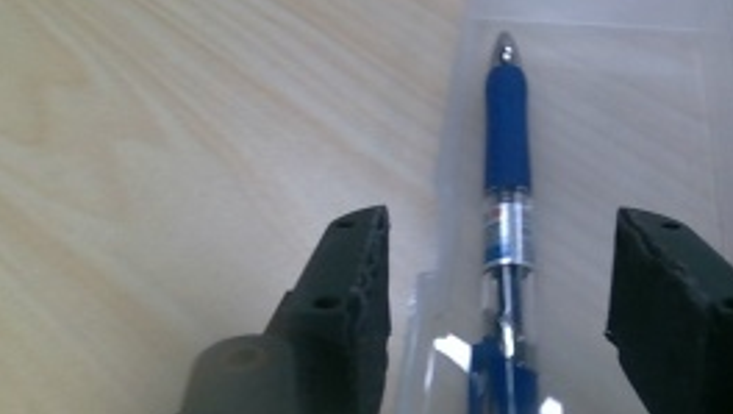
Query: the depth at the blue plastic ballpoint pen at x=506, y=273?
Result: Measured from the camera, the blue plastic ballpoint pen at x=506, y=273 is 5.4 inches away.
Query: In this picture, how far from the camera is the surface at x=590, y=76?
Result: From the lens, the surface at x=590, y=76 is about 6.6 inches away.
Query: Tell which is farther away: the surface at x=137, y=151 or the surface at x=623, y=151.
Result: Given the surface at x=137, y=151 and the surface at x=623, y=151, the farther one from the lens is the surface at x=137, y=151.
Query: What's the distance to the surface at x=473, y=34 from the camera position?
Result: As far as I can tell, the surface at x=473, y=34 is 7.2 inches from the camera.
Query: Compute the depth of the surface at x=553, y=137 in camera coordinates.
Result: The surface at x=553, y=137 appears at a camera distance of 6.3 inches.
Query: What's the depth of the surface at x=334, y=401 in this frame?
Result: The camera depth at the surface at x=334, y=401 is 2.9 inches.
